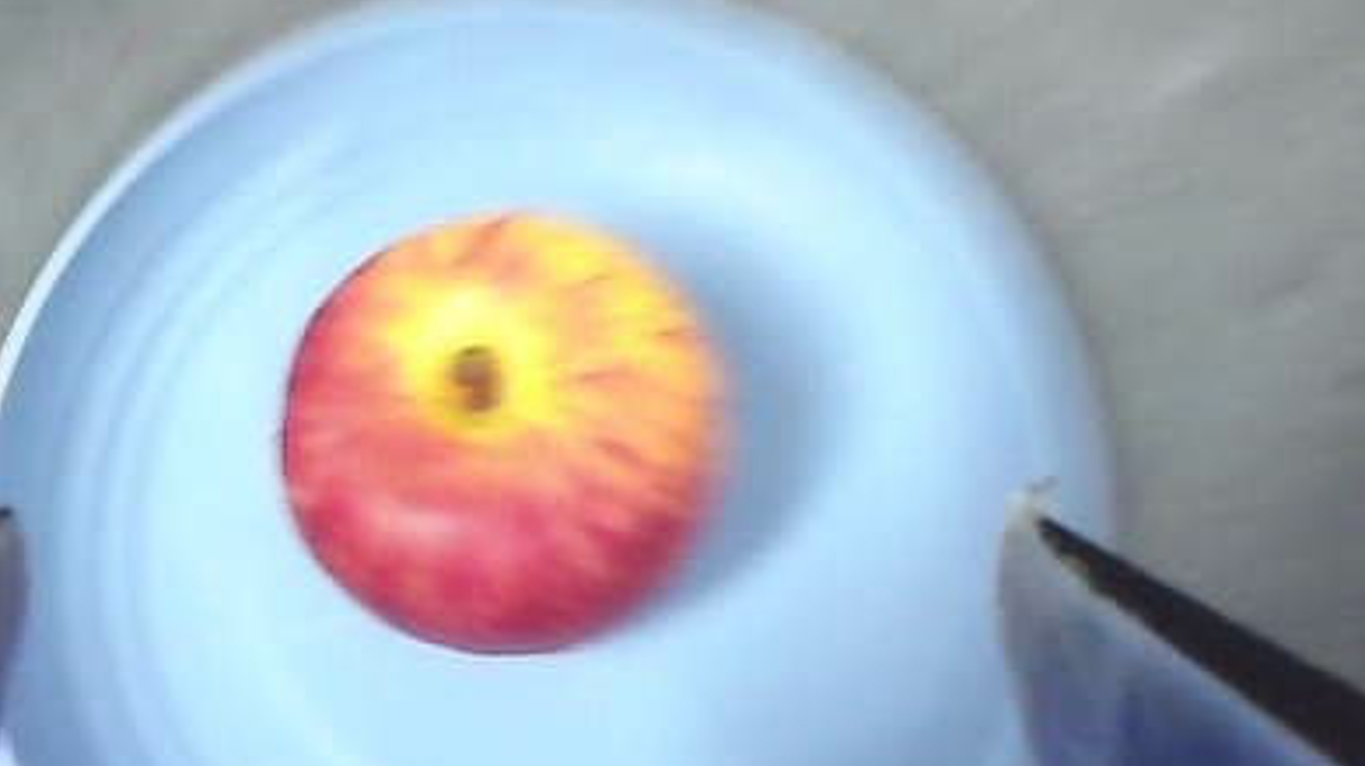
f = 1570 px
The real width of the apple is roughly 7.0 centimeters.
